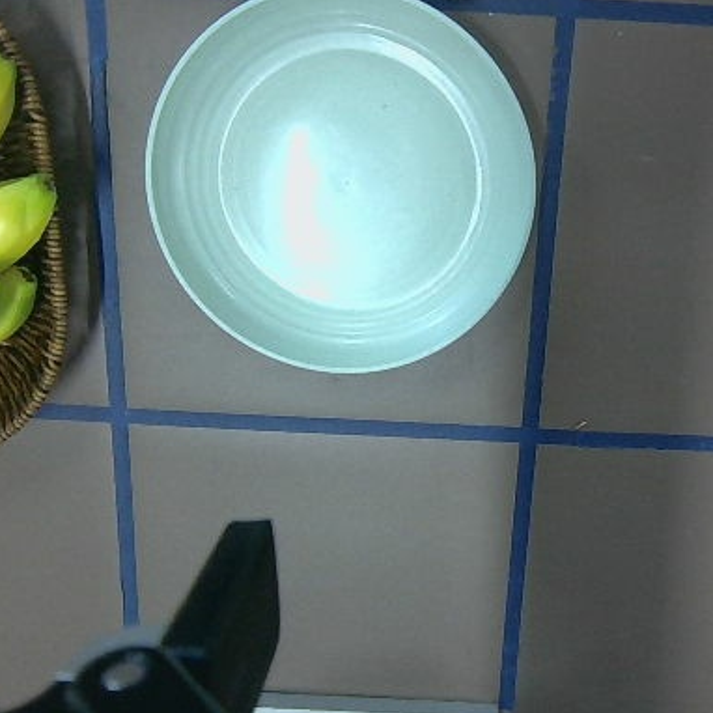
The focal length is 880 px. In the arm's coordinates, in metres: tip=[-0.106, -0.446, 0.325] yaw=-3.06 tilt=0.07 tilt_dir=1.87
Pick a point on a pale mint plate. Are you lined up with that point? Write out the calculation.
Pale mint plate: pixel (340, 167)
Where the gripper would land: (498, 235)
Offset right in the picture ~ -0.082 m
Offset up in the picture ~ 0.036 m
Picture right, in the arm's axes = (cos(yaw), sin(yaw)) = (cos(-3.06), sin(-3.06)) = (-0.997, -0.082)
Picture up, in the arm's axes = (-sin(yaw), cos(yaw)) = (0.082, -0.997)
Move = offset right * picture right + offset up * picture up = -0.082 * (-0.997, -0.082) + 0.036 * (0.082, -0.997) = (0.085, -0.029) m
Target = tip + move = (-0.106, -0.446) + (0.085, -0.029) = (-0.021, -0.475) m
Distance to move = sqrt(0.085**2 + (-0.029)**2) = 0.090 m
Lined up (within 0.02 m)? 0.090 >= 0.02, so no
